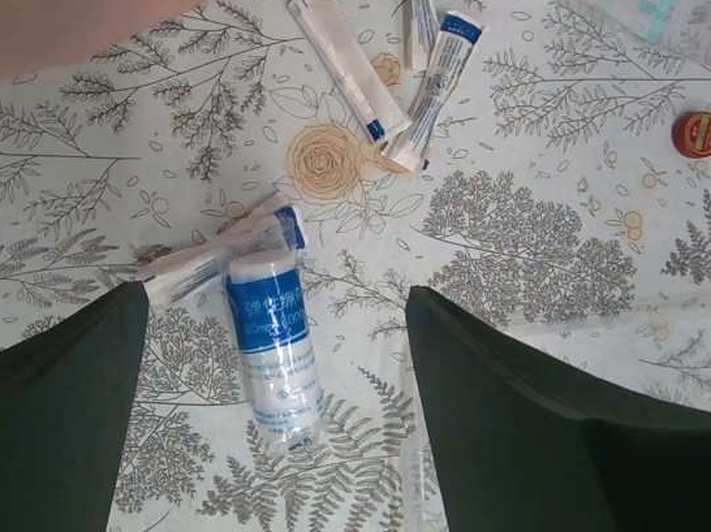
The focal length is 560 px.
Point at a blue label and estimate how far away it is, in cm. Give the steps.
Position in the image: (266, 301)
Opposite edges: (235, 319), (304, 305)
Apparent size = sqrt((304 - 235)**2 + (319 - 305)**2) = 70 px
Actual size ~ 3.2 cm
Depth = focal length * actual size / apparent size = 560 * 3.2 / 70 = 25.6 cm
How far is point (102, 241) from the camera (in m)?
0.273
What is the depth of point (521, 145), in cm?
30.0
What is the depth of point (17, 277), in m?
0.268
